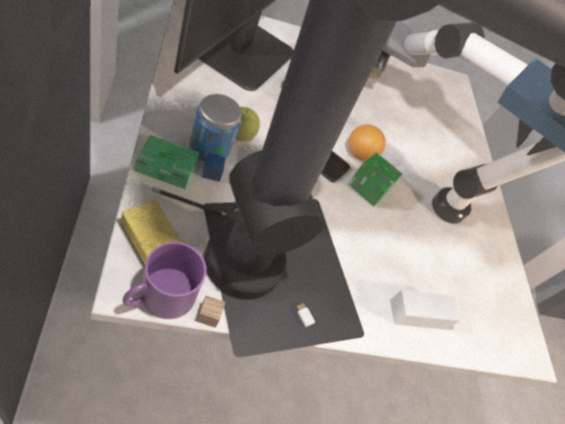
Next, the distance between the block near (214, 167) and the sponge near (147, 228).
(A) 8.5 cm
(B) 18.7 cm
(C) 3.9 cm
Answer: (B)
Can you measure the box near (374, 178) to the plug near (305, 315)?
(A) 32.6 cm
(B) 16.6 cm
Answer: (A)
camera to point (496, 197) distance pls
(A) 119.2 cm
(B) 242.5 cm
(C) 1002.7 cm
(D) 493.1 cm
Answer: (A)
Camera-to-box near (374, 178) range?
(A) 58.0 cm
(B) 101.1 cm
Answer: (B)
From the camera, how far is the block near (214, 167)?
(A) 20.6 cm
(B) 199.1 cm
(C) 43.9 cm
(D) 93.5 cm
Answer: (D)
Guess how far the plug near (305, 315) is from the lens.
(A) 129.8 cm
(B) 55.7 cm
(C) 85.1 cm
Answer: (C)
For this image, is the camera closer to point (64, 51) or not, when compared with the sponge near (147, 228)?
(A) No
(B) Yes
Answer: (A)
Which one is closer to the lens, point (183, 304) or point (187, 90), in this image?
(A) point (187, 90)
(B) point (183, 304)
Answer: (B)
